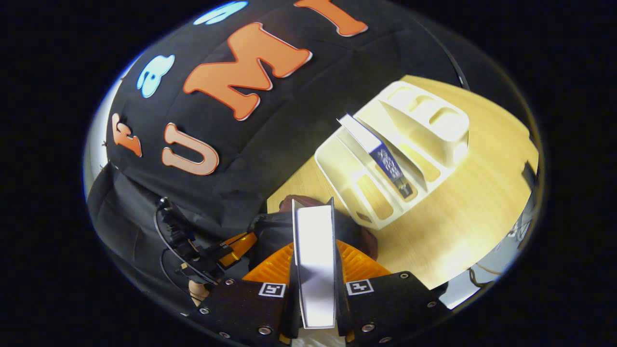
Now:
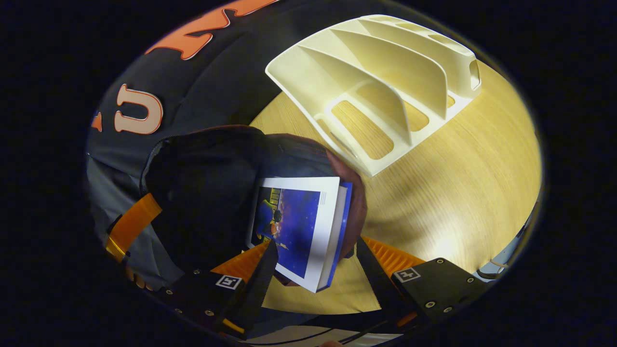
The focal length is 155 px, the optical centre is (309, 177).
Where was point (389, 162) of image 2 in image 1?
[389, 222]
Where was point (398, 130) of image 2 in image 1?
[397, 200]
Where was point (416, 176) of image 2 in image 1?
[404, 228]
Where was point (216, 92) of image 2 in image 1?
[266, 153]
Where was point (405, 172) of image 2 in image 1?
[398, 226]
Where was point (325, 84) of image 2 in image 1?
[353, 166]
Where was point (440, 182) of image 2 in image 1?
[418, 232]
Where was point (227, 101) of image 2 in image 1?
[275, 162]
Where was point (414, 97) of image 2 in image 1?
[410, 174]
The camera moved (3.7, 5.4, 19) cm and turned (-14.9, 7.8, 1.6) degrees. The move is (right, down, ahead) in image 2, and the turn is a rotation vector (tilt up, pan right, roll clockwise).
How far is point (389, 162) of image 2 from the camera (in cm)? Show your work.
Same point in image 1: (389, 222)
Lens distortion: too large to triangulate
Estimated depth ≈ 23.1 cm
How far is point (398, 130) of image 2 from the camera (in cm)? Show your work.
Same point in image 1: (397, 200)
Lens distortion: too large to triangulate
Estimated depth ≈ 21.1 cm
